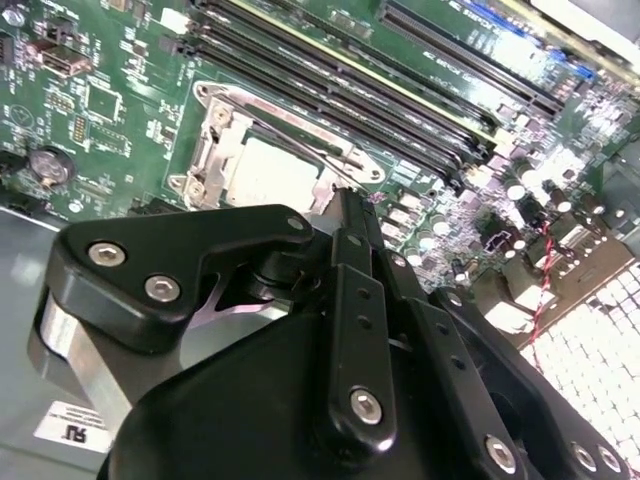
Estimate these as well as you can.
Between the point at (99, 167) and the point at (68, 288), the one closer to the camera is the point at (68, 288).
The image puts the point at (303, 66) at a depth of 17.4 centimetres.
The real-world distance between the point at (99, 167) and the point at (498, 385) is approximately 22.0 centimetres.
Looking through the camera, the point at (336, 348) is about 7.1 centimetres away.
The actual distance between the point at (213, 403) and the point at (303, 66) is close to 15.3 centimetres.
